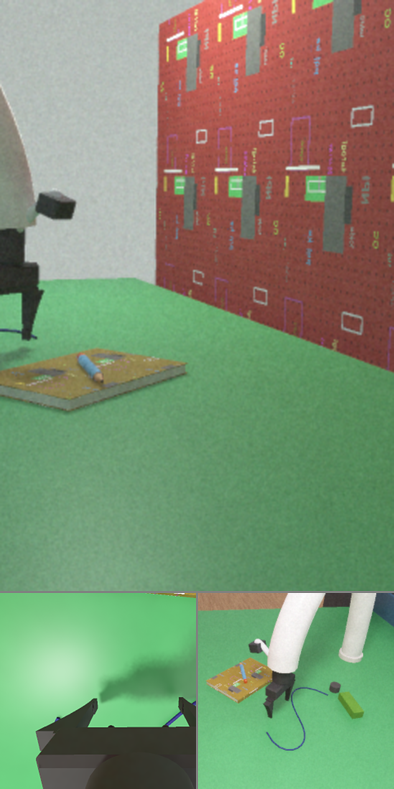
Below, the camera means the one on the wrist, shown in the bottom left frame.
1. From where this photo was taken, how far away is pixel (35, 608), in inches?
6.5 in from the camera.
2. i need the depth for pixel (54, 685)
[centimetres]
It's about 19.0 cm away.
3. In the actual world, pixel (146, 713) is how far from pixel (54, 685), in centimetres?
It's about 10.5 cm.
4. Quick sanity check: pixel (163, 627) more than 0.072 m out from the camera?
yes
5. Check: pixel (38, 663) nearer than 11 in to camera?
yes
